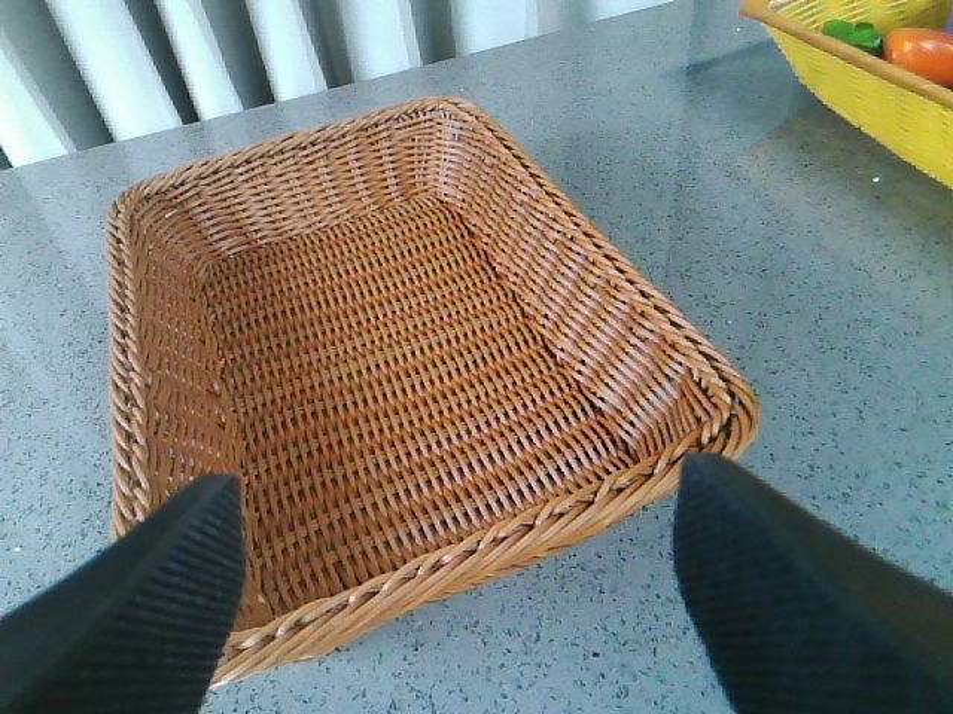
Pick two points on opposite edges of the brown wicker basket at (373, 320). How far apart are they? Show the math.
True span ≈ 23.9 cm
Edges: (115, 467), (617, 250)
Span in pixels = √((617 − 115)² + (467 − 250)²) = 547 px
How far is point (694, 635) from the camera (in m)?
0.28
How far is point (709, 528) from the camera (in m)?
0.10
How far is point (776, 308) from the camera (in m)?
0.40
